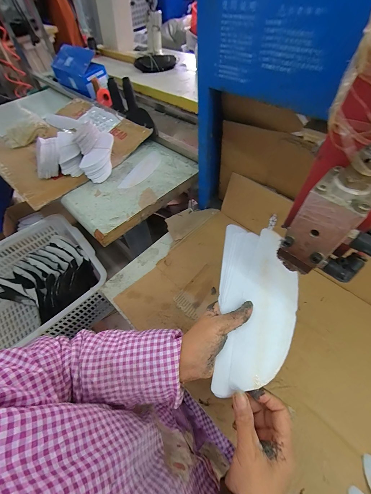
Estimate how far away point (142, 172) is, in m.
0.711
